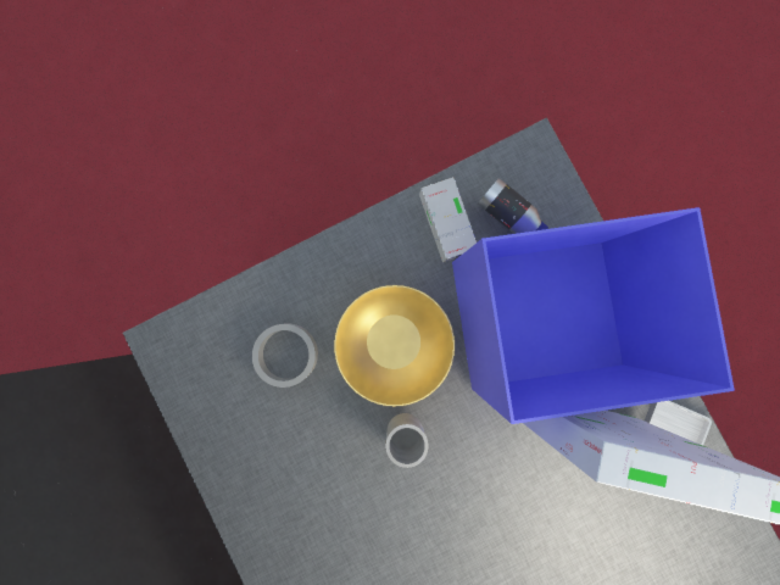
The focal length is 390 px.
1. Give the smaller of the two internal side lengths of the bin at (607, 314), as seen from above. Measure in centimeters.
19.4 centimeters
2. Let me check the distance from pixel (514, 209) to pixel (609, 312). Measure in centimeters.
22.6 centimeters
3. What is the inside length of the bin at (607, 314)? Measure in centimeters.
23.5 centimeters
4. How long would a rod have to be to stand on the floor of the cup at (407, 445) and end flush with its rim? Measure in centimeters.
6.1 centimeters
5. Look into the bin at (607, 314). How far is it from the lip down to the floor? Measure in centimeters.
19.3 centimeters
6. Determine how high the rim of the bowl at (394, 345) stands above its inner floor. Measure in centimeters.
6.5 centimeters
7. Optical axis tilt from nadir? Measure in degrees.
3 deg
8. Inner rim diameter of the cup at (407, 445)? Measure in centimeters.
4.9 centimeters
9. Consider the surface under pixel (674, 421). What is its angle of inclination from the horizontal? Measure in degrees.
0 deg
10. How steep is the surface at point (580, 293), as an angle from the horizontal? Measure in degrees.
0 deg
